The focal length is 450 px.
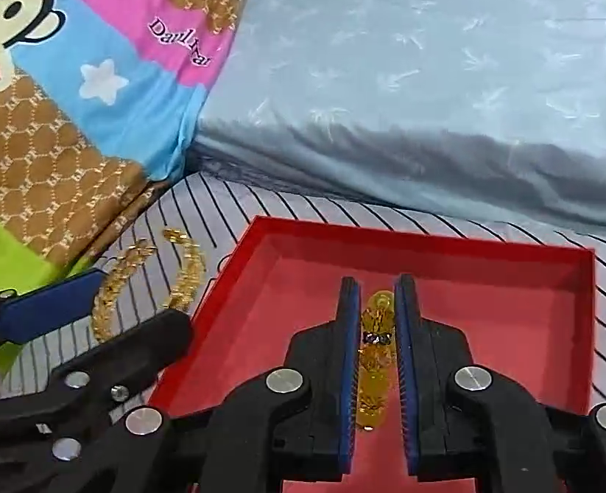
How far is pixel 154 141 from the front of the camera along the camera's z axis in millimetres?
488

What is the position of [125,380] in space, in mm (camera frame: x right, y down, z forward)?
(-52, 40, 122)

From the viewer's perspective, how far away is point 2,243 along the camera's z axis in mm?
422

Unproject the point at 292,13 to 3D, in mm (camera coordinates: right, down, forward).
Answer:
(-24, -342, 618)

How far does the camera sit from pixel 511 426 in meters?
0.062

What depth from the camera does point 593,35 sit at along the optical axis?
1.250ft

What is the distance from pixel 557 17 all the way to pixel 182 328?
51.9 centimetres

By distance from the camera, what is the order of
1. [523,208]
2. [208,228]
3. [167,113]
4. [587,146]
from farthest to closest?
[167,113] > [208,228] > [523,208] > [587,146]

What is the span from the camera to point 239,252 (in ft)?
1.085

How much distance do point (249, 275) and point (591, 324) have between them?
0.238 metres

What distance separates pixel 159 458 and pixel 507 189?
14.23 inches

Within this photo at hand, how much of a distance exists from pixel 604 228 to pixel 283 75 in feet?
1.226

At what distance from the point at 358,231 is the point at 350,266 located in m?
0.043

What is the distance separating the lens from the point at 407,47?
0.463 meters

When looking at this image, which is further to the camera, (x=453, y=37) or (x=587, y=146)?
(x=453, y=37)

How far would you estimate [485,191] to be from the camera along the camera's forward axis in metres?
0.374

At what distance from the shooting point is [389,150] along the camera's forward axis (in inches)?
15.49

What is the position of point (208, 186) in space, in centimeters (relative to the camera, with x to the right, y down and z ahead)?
(-10.1, -6.1, 47.2)

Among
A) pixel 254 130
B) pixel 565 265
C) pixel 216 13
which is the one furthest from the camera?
pixel 216 13

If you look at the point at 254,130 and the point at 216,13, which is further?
the point at 216,13

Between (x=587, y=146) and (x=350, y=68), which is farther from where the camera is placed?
(x=350, y=68)

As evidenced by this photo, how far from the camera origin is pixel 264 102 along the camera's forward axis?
1.535 ft

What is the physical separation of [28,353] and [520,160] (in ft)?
1.610
